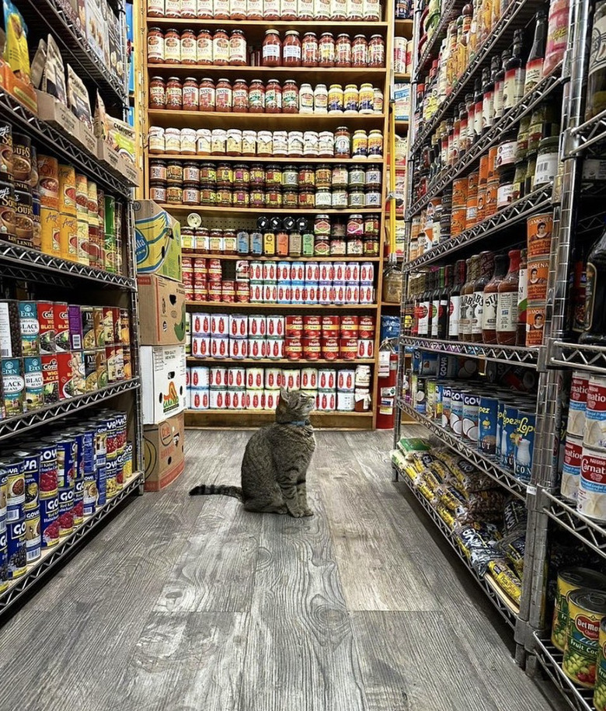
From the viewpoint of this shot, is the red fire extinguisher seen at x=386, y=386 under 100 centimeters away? no
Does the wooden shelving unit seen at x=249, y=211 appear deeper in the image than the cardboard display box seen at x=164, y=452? yes
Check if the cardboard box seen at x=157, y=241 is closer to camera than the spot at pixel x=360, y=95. yes
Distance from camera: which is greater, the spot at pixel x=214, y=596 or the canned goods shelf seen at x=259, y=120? The canned goods shelf seen at x=259, y=120 is further.
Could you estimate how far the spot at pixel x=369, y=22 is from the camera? Maybe 268.2 centimeters.
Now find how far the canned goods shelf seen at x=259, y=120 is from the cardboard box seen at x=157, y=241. It's about 121.1 centimeters.
